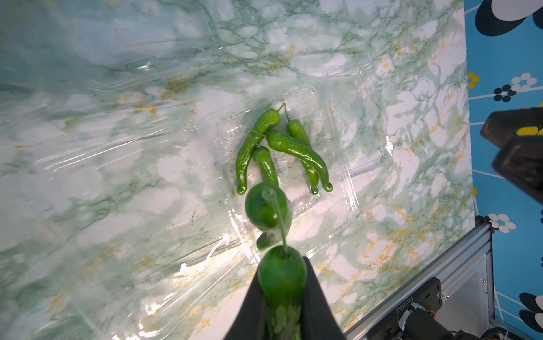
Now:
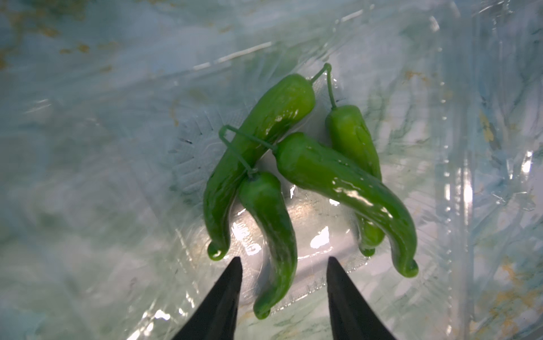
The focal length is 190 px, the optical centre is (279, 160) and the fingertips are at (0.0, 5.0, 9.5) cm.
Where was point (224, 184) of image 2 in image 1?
[246, 153]
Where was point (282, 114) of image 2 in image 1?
[268, 123]
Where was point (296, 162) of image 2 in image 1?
[275, 140]
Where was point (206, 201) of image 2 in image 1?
[238, 163]
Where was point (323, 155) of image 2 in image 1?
[285, 136]
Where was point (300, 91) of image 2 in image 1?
[273, 114]
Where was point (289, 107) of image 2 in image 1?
[270, 120]
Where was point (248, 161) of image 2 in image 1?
[256, 142]
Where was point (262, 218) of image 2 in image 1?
[262, 165]
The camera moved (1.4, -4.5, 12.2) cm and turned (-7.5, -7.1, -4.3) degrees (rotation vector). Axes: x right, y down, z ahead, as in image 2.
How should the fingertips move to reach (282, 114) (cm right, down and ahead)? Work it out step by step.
In image 1: (268, 123)
Lens distortion: small, but non-square pixels can throw off triangulation
Depth by eye ~ 9.2 cm
Right of the camera = (x - centre x) * depth / focal length = (282 - 279) * 9.2 / 190 = 0.1 cm
Down from the camera = (y - centre y) * depth / focal length = (114 - 160) * 9.2 / 190 = -2.2 cm
Offset = (right, down, depth) - fingertips = (0.1, -2.2, 9.2) - (0.0, 5.0, 9.5) = (0.1, -7.2, -0.3) cm
Between the fingers? no
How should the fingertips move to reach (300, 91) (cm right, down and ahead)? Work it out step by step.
In image 1: (273, 114)
Lens distortion: small
With the camera's turn undone = (273, 114) rotated by (7.5, 7.1, 4.3) degrees = (301, 87)
Shift in y = 87 - 91 = -4 px, too small to triangulate
Depth by eye ~ 9.1 cm
Right of the camera ~ 1.0 cm
Down from the camera ~ -3.1 cm
Offset = (right, down, depth) - fingertips = (1.0, -3.1, 9.1) - (0.0, 5.0, 9.5) = (1.0, -8.1, -0.4) cm
Between the fingers? no
